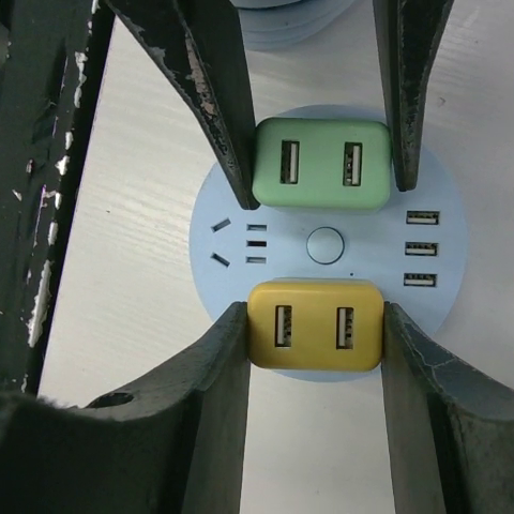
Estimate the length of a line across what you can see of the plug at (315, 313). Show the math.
Physical size: about 2.6 cm
Endpoints: (315, 280), (315, 369)
Size in pixels = 369 - 280 = 89 px
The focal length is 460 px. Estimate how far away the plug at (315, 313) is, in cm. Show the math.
Depth = focal length * physical size / size in pixels = 460 * 2.6 / 89 = 13.4 cm
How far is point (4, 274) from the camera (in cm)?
23.2
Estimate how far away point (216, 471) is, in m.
0.090
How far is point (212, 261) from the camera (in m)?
0.190
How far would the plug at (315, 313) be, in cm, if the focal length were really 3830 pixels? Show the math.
Depth = focal length * physical size / size in pixels = 3830 * 2.6 / 89 = 111.9 cm
